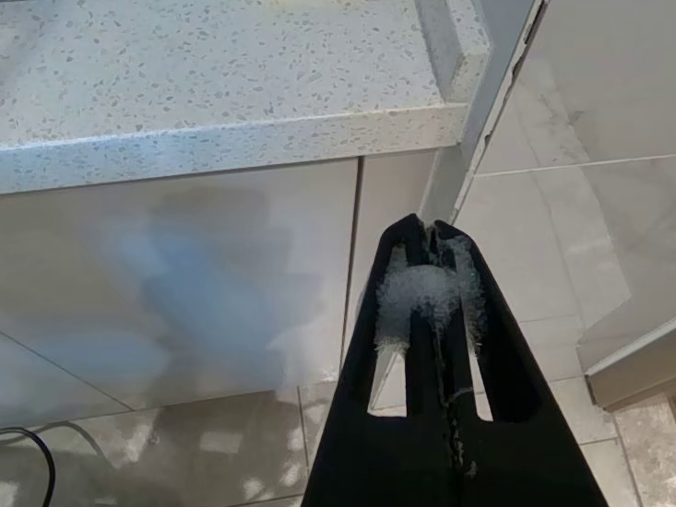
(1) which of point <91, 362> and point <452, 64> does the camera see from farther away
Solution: Point <91, 362>
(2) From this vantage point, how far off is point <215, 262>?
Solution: 474 mm
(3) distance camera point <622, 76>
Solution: 270 mm
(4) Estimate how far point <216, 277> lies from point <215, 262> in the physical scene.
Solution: 31 mm
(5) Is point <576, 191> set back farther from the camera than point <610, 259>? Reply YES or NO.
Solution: NO
